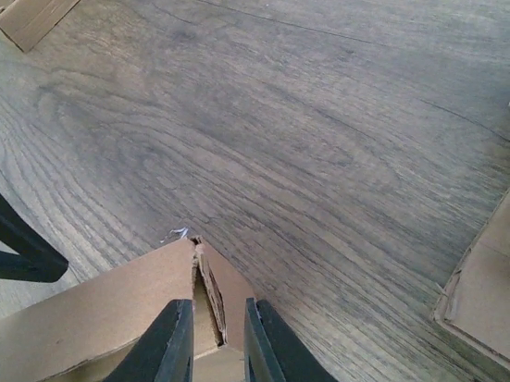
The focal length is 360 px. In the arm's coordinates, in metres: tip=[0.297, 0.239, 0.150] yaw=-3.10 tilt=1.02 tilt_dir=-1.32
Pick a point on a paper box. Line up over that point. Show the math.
Paper box: at (471, 311)
Spot straight below the gripper: (294, 368)
Error right in the image ~ 0.089 m
Error up in the image ~ 0.019 m
Image right, in the arm's axes = (cos(yaw), sin(yaw)) = (cos(-3.10), sin(-3.10)) = (-0.999, -0.042)
Image up, in the arm's axes = (-sin(yaw), cos(yaw)) = (0.042, -0.999)
Move = error right * image right + error up * image up = 0.089 * (-0.999, -0.042) + 0.019 * (0.042, -0.999) = (-0.088, -0.023) m
Goal = tip + move = (0.297, 0.239) + (-0.088, -0.023) = (0.209, 0.216) m
Length of the move = sqrt((-0.088)**2 + (-0.023)**2) = 0.091 m
Lined up to begin with (within 0.02 m)? 0.091 >= 0.02, so no
